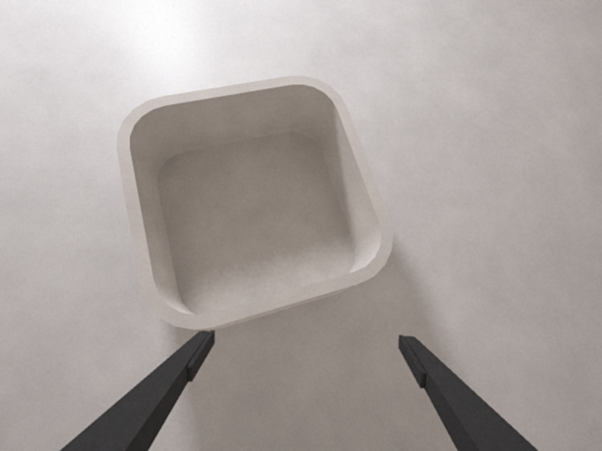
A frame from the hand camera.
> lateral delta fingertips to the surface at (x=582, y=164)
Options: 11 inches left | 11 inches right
11 inches right
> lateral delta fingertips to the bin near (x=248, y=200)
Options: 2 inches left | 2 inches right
2 inches left
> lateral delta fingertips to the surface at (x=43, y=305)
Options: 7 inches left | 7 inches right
7 inches left
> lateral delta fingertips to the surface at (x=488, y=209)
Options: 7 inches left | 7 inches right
7 inches right
